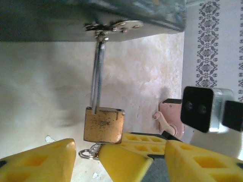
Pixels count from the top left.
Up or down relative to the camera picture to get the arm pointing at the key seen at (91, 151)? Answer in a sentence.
That's a move down.
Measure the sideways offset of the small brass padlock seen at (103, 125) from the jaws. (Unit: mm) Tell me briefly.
Just about 12 mm left.
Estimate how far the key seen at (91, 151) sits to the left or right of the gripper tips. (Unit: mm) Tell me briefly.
Probably 22 mm left.
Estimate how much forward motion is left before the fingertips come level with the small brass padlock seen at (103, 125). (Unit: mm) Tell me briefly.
Looks like 18 mm.
